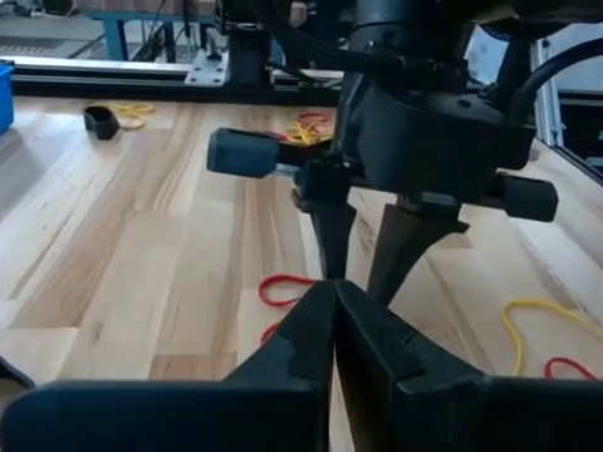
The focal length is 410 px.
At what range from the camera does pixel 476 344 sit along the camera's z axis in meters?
0.234

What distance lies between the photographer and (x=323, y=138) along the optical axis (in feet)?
1.501

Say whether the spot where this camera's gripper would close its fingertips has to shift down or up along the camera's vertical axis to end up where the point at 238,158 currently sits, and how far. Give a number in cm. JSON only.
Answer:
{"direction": "up", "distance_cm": 5.2}

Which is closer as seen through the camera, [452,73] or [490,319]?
[452,73]

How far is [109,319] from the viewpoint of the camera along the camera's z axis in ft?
0.755

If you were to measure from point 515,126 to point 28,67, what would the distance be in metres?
0.633

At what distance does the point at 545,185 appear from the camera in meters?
0.211

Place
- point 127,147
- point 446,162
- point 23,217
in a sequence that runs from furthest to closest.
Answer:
point 127,147 → point 23,217 → point 446,162

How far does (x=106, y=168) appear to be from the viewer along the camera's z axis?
37.1 centimetres

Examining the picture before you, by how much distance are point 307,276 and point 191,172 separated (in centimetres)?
17.2

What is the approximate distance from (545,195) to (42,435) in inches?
9.09

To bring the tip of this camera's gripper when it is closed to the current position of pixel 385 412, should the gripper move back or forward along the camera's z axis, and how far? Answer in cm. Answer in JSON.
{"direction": "back", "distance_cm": 4.6}

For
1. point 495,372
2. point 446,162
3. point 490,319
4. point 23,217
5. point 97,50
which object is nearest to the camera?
point 446,162

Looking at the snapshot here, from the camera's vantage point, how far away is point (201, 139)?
0.437 metres

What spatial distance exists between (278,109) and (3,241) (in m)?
0.344

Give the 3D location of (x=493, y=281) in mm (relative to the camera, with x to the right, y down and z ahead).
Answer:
(132, 39, 281)

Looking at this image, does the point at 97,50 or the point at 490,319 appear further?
the point at 97,50

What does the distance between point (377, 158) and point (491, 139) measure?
42 millimetres

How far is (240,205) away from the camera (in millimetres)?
337

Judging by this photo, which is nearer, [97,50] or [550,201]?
[550,201]

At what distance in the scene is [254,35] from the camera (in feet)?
1.648

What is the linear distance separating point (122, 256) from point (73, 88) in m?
0.351

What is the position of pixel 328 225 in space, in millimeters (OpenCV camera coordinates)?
(14, 0, 216)

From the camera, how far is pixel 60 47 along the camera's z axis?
3.624 m

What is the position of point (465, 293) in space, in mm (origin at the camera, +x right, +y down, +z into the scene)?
(109, 45, 269)

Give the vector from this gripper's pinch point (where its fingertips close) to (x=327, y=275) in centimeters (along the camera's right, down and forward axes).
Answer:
(0.5, 0.8, 12.2)

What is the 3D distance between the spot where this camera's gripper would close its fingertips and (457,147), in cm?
8.2
